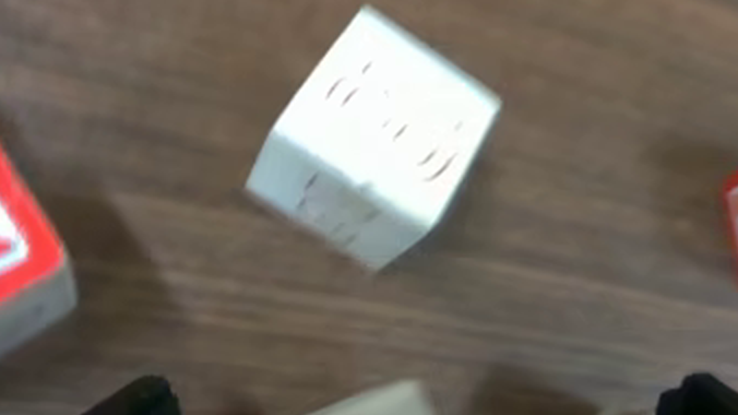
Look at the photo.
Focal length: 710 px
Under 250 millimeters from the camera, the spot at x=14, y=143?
Yes.

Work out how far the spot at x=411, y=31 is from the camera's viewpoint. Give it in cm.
17.0 centimeters.

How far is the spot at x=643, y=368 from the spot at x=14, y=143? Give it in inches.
5.4 inches.

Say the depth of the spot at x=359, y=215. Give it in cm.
12.5 centimeters.

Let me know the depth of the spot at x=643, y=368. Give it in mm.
159 millimeters.

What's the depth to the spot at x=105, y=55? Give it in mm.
143 millimeters.

